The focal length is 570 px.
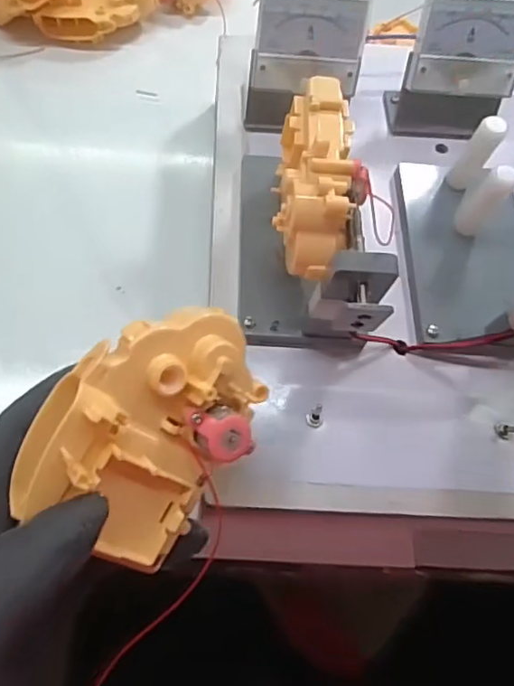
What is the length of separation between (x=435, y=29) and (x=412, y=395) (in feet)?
0.702

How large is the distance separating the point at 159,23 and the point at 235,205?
25.5 centimetres

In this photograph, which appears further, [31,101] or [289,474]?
[31,101]

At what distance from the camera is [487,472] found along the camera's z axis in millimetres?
308

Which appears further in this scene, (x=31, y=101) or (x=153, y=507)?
(x=31, y=101)

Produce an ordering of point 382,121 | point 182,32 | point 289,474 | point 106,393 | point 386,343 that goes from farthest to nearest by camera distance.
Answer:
point 182,32 → point 382,121 → point 386,343 → point 289,474 → point 106,393

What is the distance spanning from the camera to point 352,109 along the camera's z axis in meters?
0.380

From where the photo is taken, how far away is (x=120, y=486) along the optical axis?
20.4 cm

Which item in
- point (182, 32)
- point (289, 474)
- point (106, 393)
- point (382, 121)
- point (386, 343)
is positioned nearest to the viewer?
point (106, 393)

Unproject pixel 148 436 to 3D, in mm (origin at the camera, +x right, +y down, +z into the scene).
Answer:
(-40, 34, 208)

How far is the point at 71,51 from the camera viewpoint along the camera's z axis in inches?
17.97

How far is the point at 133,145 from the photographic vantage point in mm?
428

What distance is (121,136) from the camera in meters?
0.430

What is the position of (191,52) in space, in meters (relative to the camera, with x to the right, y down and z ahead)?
(-0.056, -0.250, 0.465)

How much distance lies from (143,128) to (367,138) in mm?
179

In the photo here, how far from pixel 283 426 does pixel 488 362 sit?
0.391 ft

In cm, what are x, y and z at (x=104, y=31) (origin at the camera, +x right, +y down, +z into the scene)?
(-12.8, -26.1, 44.4)

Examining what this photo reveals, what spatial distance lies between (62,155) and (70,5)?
137 mm

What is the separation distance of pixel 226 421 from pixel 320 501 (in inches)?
3.94

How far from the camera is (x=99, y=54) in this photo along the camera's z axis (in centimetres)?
45.9

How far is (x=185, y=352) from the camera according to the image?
0.209 m

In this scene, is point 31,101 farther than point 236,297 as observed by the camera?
Yes

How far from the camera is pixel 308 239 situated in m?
0.262
